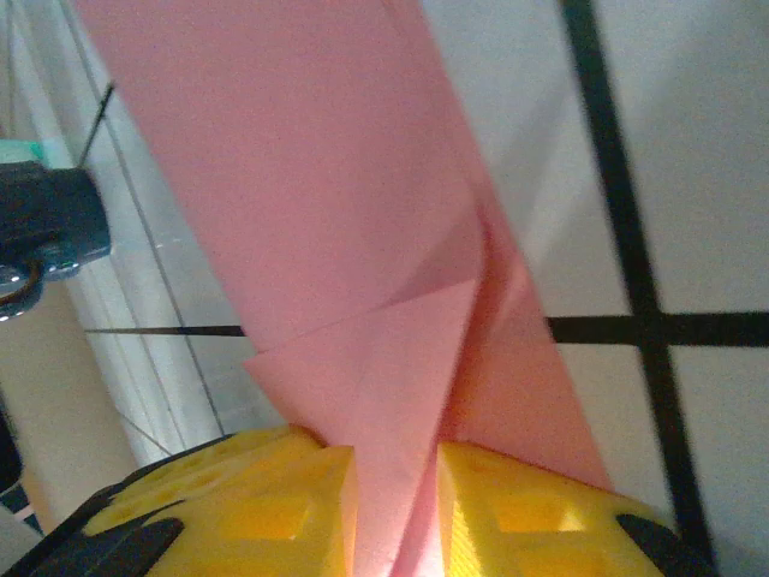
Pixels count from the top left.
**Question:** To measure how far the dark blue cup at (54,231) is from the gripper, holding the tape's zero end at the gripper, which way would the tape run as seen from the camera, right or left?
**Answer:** left

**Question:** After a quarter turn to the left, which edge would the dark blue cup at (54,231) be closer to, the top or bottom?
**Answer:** bottom

